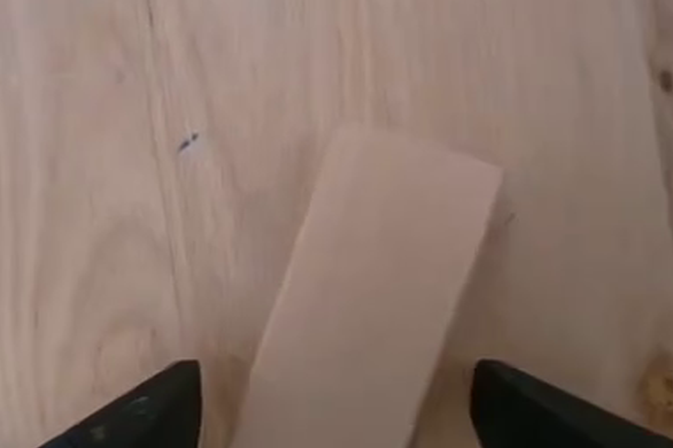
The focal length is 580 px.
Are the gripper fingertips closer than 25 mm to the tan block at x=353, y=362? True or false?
true
